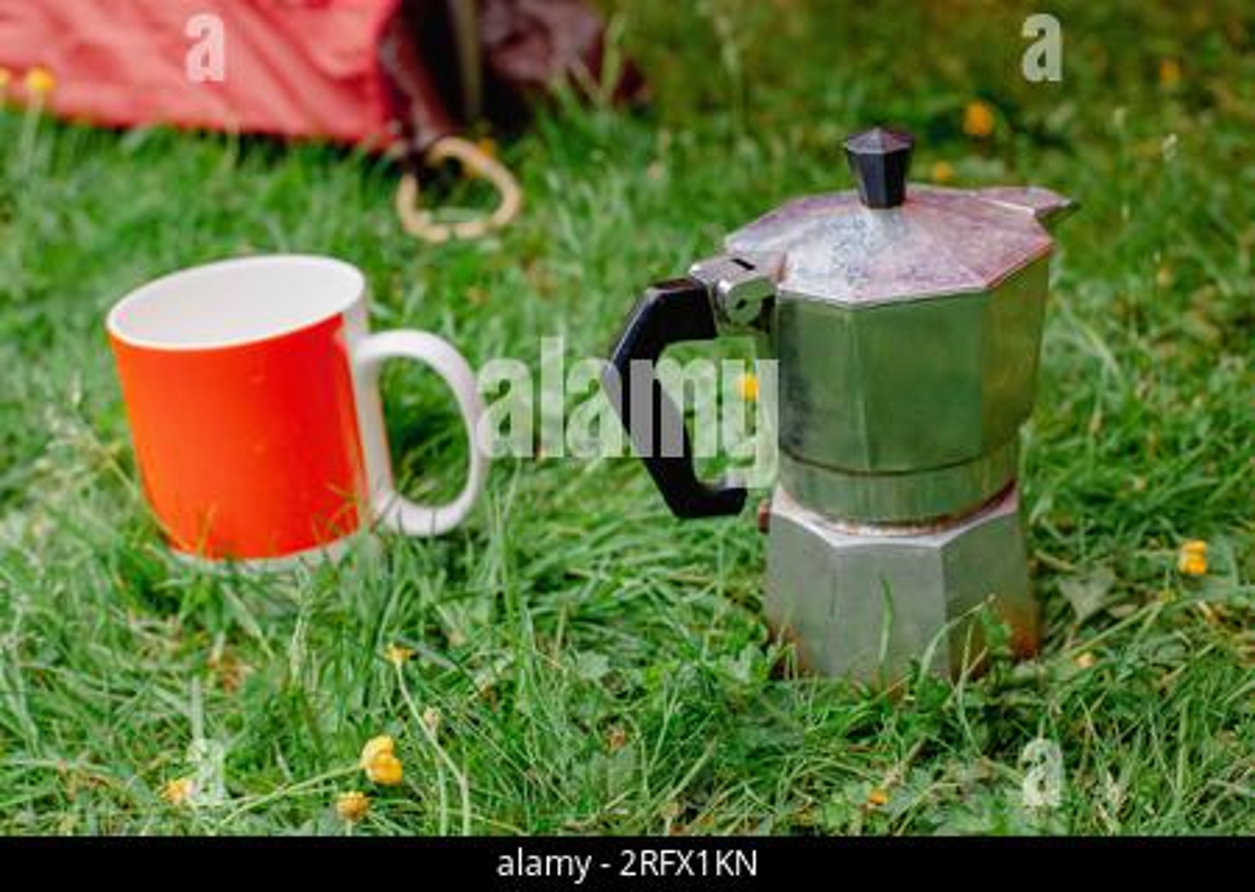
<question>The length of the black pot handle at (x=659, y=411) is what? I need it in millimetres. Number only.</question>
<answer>66</answer>
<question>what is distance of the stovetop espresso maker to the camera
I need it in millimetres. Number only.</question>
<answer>695</answer>
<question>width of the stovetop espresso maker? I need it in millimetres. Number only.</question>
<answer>156</answer>
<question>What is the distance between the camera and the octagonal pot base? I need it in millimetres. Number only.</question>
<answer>726</answer>
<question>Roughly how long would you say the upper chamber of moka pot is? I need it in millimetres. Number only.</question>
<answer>108</answer>
